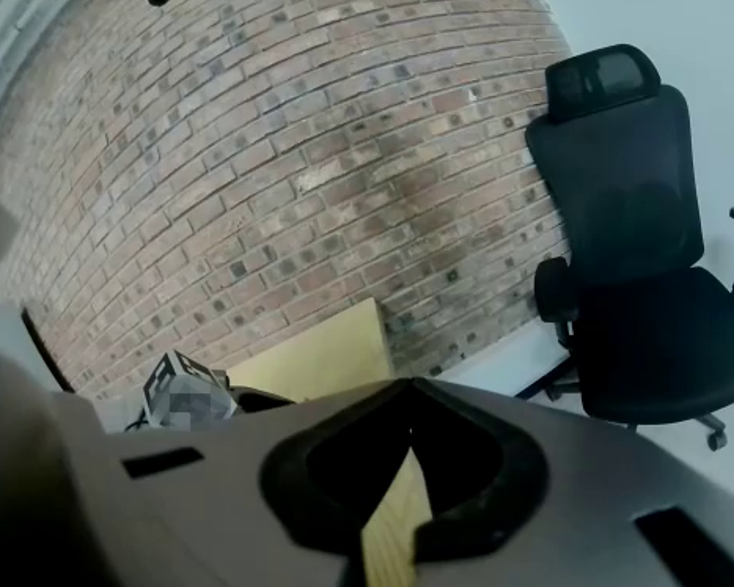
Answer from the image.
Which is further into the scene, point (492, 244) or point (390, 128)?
Point (492, 244) is further.
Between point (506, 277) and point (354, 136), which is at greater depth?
Point (506, 277) sits farther back.
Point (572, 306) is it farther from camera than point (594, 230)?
No
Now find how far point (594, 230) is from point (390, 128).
Approximately 0.669 m.
